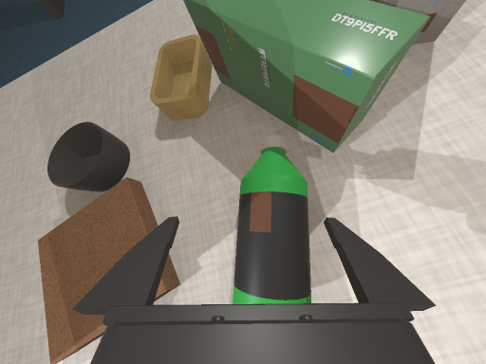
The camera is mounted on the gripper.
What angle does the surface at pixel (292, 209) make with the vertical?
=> 55 degrees
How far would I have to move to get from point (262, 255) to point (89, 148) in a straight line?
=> 0.352m
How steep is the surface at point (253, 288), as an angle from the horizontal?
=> 17 degrees
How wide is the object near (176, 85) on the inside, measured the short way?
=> 0.058m
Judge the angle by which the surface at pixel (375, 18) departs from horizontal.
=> 0 degrees
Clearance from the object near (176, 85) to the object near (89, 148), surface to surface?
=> 0.083m
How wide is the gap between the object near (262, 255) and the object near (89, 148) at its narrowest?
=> 0.203m
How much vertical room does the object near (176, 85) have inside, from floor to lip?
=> 0.033m
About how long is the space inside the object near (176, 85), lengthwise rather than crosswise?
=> 0.103m
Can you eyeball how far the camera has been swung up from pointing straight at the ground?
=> 21 degrees
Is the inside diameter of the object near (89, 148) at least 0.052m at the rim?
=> Yes
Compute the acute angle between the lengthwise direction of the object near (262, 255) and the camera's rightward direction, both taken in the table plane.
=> 86 degrees
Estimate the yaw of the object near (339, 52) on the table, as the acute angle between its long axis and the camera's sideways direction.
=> 44 degrees
